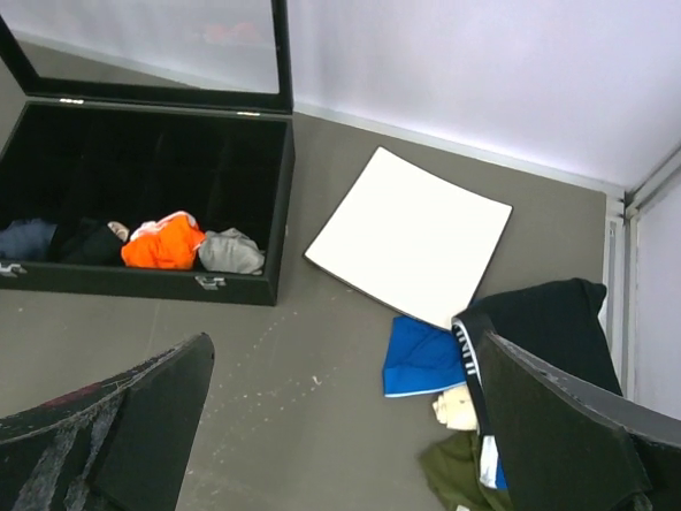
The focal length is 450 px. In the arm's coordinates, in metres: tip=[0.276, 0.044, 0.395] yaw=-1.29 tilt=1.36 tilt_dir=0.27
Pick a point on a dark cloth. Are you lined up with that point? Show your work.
Dark cloth: pixel (480, 506)
Where the gripper would land if it went straight down: (330, 465)
Gap right in the image: about 0.157 m
Gap up in the image: about -0.041 m
Image right, in the arm's axes = (cos(yaw), sin(yaw)) = (cos(-1.29), sin(-1.29)) = (0.277, -0.961)
Image up, in the arm's axes = (-sin(yaw), cos(yaw)) = (0.961, 0.277)
Move = gap right * image right + gap up * image up = 0.157 * (0.277, -0.961) + (-0.041) * (0.961, 0.277) = (0.004, -0.162) m
Target = tip + move = (0.276, 0.044) + (0.004, -0.162) = (0.280, -0.118) m
Distance to move = sqrt(0.004^2 + (-0.162)^2) = 0.162 m
Lined up (within 0.02 m)? 0.162 >= 0.02, so no
